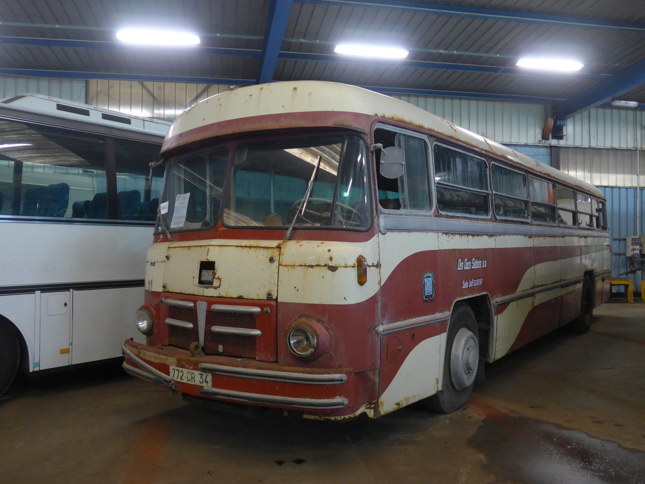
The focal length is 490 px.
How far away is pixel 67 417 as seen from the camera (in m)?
4.73

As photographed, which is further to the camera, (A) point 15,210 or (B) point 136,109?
(B) point 136,109

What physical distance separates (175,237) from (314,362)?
1.80 m

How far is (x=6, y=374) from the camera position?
5.12 meters

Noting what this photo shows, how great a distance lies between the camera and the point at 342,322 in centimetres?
329

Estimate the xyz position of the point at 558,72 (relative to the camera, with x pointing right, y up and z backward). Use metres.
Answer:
(6.14, 4.41, -12.62)

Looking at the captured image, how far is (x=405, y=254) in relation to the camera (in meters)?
3.83

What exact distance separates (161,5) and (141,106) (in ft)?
13.6

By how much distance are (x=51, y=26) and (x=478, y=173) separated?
9.09 metres

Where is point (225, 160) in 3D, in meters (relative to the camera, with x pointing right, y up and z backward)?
(-0.80, 0.67, -3.99)

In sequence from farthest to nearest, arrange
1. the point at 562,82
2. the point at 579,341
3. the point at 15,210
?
1. the point at 562,82
2. the point at 579,341
3. the point at 15,210

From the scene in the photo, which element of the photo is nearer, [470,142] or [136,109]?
[470,142]

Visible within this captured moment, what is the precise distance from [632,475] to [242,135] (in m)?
3.83

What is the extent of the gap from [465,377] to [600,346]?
477 cm

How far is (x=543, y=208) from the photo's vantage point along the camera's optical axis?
6.97m

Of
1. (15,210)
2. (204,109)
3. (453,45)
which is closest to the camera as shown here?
(204,109)

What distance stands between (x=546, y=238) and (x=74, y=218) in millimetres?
6140

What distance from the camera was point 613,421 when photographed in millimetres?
4598

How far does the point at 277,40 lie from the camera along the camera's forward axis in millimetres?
9867

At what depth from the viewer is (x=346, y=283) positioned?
10.8ft

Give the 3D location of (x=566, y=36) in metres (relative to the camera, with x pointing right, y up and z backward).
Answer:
(5.48, 4.62, -10.91)

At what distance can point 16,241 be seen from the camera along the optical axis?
4.99m

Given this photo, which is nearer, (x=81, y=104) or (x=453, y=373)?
(x=453, y=373)
